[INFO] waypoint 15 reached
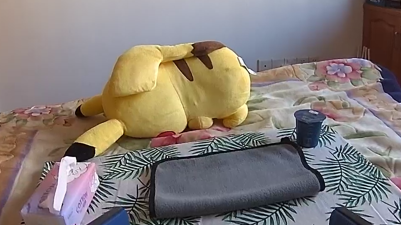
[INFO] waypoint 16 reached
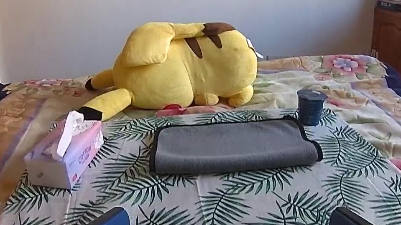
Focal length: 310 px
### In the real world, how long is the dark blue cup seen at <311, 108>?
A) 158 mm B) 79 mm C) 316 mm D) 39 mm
B

